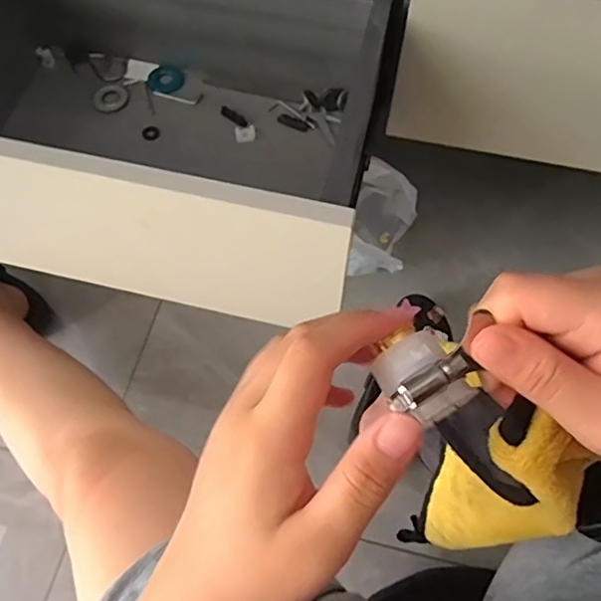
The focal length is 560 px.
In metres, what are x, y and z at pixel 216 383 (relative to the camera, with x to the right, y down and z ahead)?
(-0.122, 0.120, 0.812)

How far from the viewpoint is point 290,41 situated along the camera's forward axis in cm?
64.0

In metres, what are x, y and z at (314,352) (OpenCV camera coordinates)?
(0.005, 0.018, 0.198)

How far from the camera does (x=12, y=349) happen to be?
672 millimetres

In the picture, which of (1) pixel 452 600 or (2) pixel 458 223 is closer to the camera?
(1) pixel 452 600

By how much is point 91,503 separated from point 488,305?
1.386 feet

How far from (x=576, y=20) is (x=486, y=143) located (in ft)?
0.572

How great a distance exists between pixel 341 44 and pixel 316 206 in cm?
29.3

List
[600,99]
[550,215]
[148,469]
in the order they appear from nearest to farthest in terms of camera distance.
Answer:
[148,469]
[600,99]
[550,215]

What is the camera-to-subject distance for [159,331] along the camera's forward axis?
84.7cm

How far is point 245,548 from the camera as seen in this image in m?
0.189

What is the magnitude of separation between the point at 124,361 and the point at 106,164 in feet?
1.499

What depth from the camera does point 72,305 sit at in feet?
2.884

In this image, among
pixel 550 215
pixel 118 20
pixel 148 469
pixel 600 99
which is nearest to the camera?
pixel 148 469

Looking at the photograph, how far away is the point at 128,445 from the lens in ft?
1.789

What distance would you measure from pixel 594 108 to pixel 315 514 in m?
0.604

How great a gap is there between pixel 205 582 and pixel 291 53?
0.604 metres

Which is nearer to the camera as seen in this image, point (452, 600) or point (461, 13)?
point (461, 13)

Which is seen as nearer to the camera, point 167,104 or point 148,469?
point 148,469

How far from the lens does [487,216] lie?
0.943 meters

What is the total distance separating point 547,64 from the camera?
581mm

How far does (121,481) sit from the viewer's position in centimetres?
50.6

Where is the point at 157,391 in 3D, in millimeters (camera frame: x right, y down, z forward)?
(-206, 131, 806)
